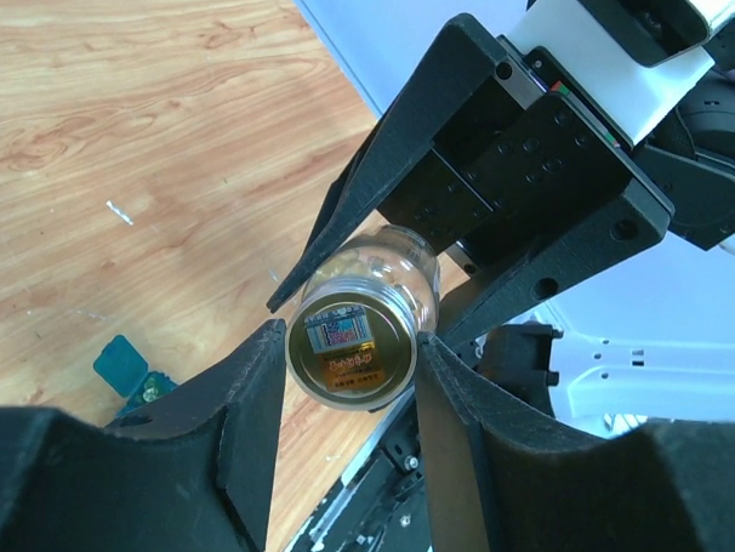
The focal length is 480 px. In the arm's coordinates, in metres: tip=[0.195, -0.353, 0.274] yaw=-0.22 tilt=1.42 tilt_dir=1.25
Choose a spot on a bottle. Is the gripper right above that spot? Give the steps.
Bottle: pixel (369, 299)
Where the gripper would land: (351, 338)
Error right in the image ≈ -0.005 m (as if seen from straight overhead; perspective puts the point's pixel right of the landing spot)
Error up in the image ≈ 0.005 m
Image right, in the arm's axes = (cos(yaw), sin(yaw)) = (cos(-0.22), sin(-0.22)) = (0.976, -0.218)
Image up, in the arm's axes = (-sin(yaw), cos(yaw)) = (0.218, 0.976)
Move = error right × image right + error up × image up = -0.005 × (0.976, -0.218) + 0.005 × (0.218, 0.976) = (-0.004, 0.006) m
Target = tip + move = (0.195, -0.353) + (-0.004, 0.006) = (0.191, -0.347) m
Distance to move = √((-0.004)² + 0.006²) = 0.007 m
Lined up (within 0.02 m)? 0.007 < 0.02, so yes
